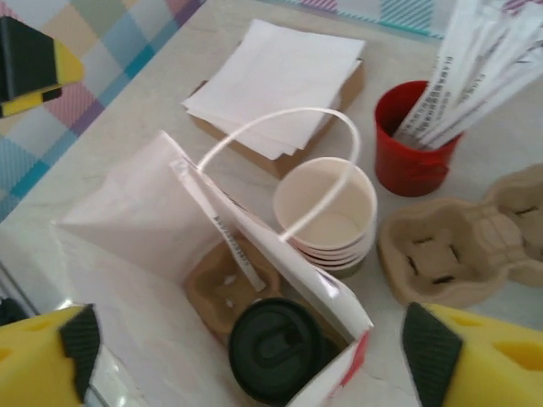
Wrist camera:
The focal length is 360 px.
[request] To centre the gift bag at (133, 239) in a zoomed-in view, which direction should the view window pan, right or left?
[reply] left
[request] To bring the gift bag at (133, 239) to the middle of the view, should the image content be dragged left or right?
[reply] right
